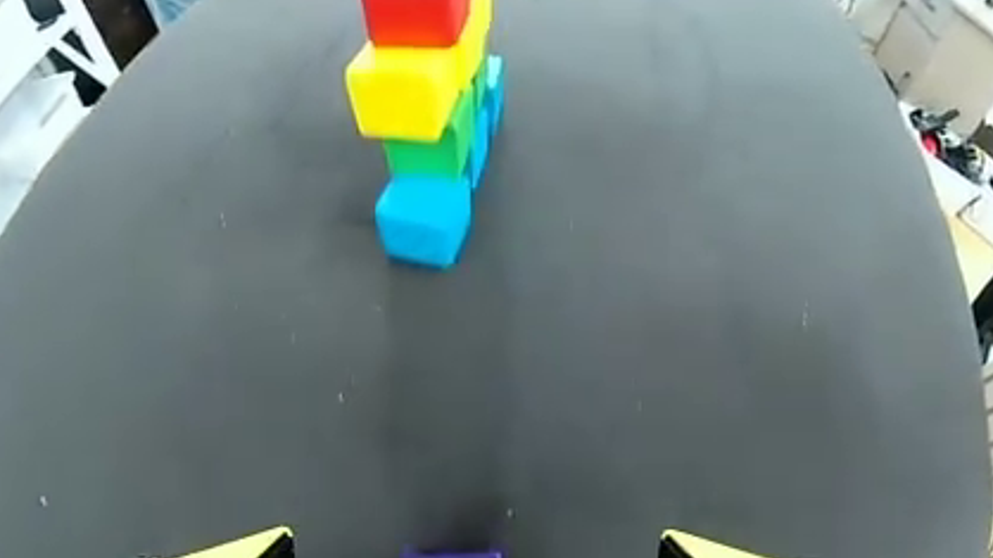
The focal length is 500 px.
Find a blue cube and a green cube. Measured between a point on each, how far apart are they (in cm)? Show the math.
Blue cube: pixel (421, 212), depth ≈ 19.0 cm
Green cube: pixel (438, 160), depth ≈ 18.6 cm
Difference across the image ≈ 2.2 cm
Depth difference = 19.0 − 18.6 = 0.4 cm
Straight-line distance = √(difference across the image² + depth difference²) = √(2.2² + 0.4²) = 2.2 cm
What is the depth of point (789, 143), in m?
0.253
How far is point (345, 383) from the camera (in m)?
0.193
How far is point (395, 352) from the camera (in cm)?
19.8
